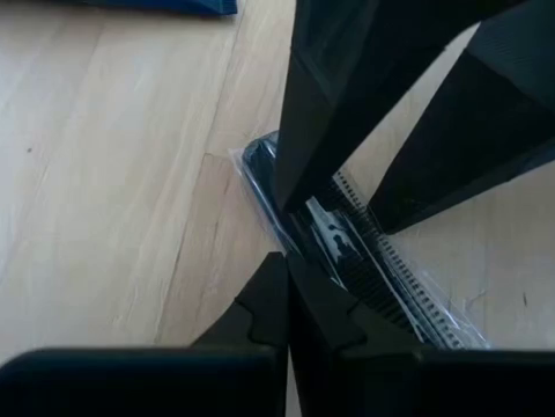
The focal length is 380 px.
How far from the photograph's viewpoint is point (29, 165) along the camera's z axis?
109mm

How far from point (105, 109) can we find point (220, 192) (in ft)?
0.153

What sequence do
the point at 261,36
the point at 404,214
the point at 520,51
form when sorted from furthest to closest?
the point at 261,36 → the point at 404,214 → the point at 520,51

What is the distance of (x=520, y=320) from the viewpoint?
0.380 ft

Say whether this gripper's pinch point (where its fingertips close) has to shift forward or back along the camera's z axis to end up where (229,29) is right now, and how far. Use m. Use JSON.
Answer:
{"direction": "forward", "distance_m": 0.023}

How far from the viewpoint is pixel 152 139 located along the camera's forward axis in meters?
0.117

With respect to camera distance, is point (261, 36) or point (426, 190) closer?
point (426, 190)

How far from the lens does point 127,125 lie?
117mm

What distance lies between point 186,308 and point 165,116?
0.061 m

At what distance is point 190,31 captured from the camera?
0.130m

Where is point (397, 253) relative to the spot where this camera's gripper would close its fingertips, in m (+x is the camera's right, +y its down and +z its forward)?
(0.033, -0.004, 0.006)

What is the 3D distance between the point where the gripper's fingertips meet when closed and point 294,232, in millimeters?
11

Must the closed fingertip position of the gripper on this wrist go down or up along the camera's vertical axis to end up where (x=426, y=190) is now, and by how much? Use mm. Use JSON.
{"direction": "up", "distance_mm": 23}

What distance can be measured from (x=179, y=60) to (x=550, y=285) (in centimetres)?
13.8

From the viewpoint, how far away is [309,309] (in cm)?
7.4

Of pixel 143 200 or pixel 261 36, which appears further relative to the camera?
pixel 261 36

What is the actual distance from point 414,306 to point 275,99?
7.8 centimetres

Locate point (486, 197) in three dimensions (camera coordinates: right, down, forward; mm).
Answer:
(67, -4, 125)

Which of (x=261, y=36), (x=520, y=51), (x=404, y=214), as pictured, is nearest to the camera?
(x=520, y=51)

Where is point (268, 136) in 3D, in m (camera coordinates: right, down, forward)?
(-0.003, -0.024, 0.123)

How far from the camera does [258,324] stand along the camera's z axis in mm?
65

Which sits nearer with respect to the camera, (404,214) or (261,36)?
(404,214)

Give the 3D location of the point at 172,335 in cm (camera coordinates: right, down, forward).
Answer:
(-2.9, 3.5, 10.1)

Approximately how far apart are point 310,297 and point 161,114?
78mm

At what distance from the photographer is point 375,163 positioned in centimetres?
12.5

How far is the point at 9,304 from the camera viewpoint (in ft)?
0.320

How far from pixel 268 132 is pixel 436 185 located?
53 millimetres
